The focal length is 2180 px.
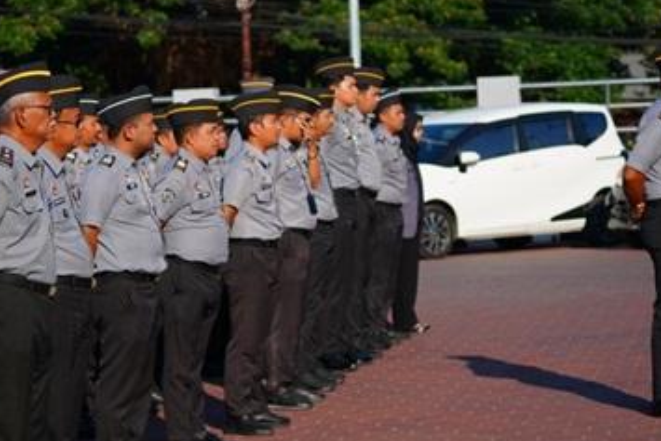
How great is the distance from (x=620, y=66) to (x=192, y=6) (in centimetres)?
960

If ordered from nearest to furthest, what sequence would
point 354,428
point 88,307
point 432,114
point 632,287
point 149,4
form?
point 88,307 < point 354,428 < point 632,287 < point 432,114 < point 149,4

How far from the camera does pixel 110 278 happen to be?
11904 millimetres

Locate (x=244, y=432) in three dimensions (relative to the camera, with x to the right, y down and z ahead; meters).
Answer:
(-0.55, 1.35, 13.90)

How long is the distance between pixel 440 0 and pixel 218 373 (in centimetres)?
2497

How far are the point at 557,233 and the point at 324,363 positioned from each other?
12545 millimetres

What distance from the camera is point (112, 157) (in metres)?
12.1

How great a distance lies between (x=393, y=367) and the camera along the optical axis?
17.1 metres

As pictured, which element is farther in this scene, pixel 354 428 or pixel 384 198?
pixel 384 198

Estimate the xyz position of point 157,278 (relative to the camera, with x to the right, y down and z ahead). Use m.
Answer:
(-0.96, 0.32, 12.14)

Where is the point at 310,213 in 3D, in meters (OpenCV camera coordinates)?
(-0.14, -0.05, 15.40)

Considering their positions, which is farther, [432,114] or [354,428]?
[432,114]

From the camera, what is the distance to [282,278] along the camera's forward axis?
1528cm

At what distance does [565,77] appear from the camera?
4500 cm

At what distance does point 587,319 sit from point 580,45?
26.3 metres

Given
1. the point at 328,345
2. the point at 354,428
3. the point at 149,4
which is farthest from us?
the point at 149,4

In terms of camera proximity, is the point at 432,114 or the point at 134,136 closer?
the point at 134,136

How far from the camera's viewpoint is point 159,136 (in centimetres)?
1630

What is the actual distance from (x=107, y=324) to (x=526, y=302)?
34.1 ft

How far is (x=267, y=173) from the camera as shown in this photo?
1437 centimetres

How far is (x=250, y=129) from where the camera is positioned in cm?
1465

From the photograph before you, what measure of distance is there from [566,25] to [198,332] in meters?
33.9

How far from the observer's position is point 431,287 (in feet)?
79.7
